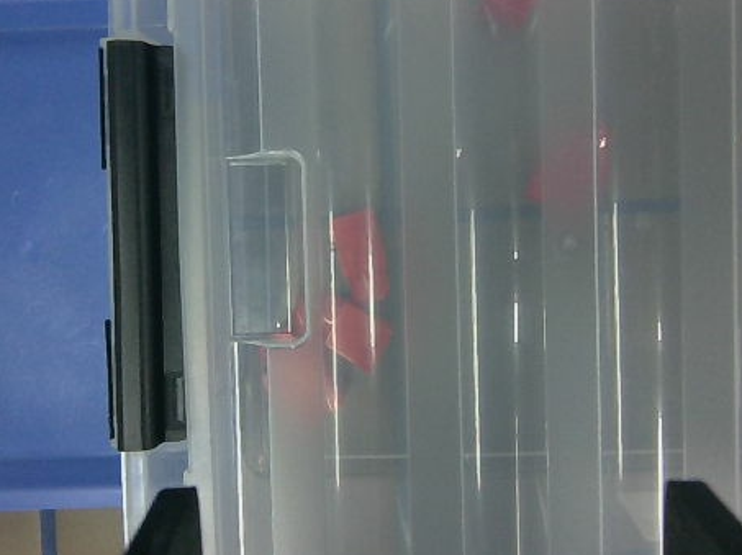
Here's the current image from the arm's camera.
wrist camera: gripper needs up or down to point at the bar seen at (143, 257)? Up, as the camera sees it.
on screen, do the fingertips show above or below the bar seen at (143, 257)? The fingertips appear below the bar seen at (143, 257) in the picture.
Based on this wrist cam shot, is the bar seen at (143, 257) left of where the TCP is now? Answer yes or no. yes
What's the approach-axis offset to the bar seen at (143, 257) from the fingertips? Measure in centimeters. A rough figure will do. Something like 16 centimeters.
